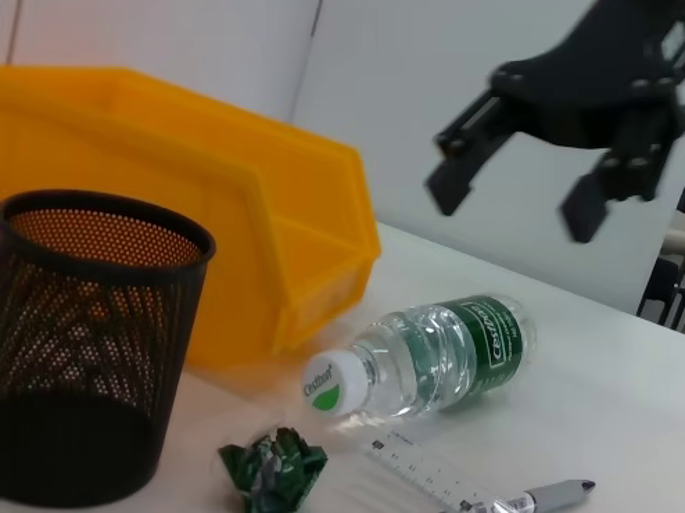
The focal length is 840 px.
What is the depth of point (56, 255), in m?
0.30
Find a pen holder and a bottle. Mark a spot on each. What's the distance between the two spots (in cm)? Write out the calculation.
Pen holder: pixel (83, 347), depth: about 31.9 cm
Bottle: pixel (425, 362), depth: about 46.0 cm
Offset in the image plane: about 13.0 cm
Depth offset = 46.0 - 31.9 = 14.1 cm
Total distance = sqrt(offset in the image plane^2 + depth offset^2) = sqrt(13.0^2 + 14.1^2) = 19.2 cm
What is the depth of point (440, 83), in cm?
85.1
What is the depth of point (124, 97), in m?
0.58
